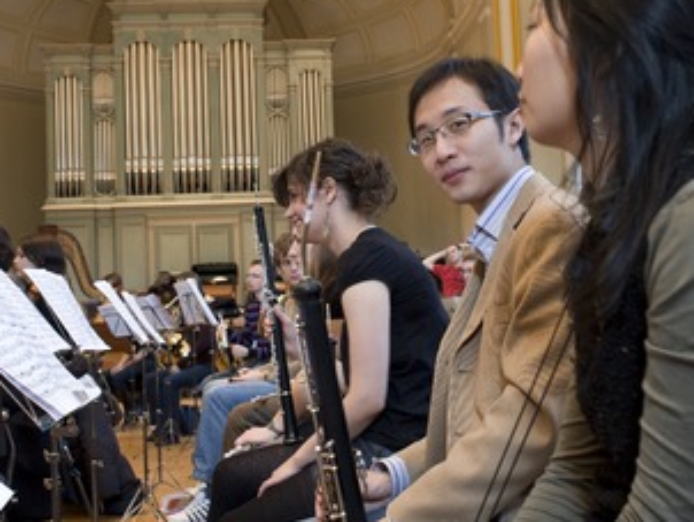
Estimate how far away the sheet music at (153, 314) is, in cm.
694.7
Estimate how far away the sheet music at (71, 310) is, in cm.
330.3
